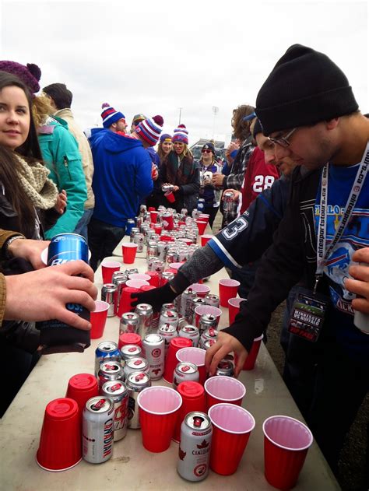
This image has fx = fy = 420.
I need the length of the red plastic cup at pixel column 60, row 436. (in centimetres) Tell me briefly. I'd guess 12.1 cm.
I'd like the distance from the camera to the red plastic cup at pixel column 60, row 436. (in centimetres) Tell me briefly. It's 68.9 cm away.
